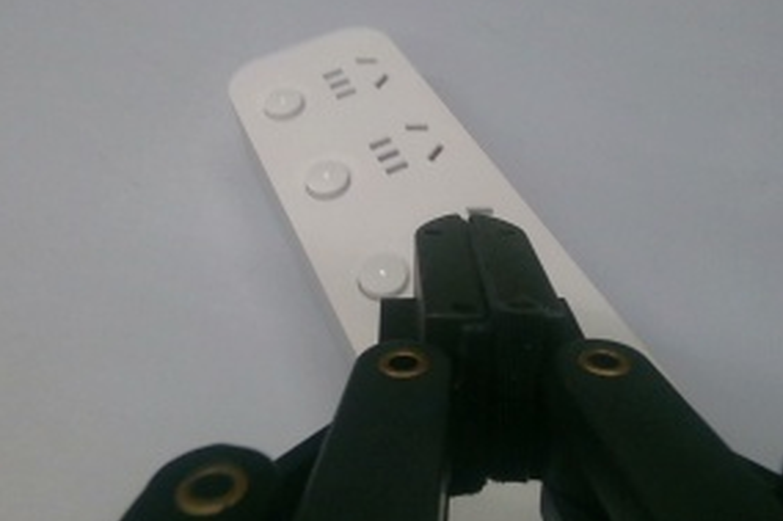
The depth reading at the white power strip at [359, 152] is twenty centimetres.
